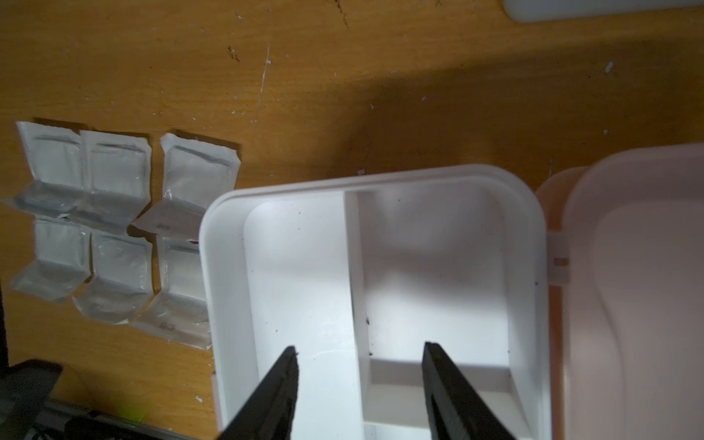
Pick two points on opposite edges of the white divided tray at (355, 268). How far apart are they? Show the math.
Real size ≈ 15.3 cm
Edge pixels: (208, 310), (547, 301)
Apparent size = sqrt((547 - 208)^2 + (310 - 301)^2) = 339 px
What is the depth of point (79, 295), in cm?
30.5
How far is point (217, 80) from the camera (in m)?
0.26
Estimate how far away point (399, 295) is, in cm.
13.2
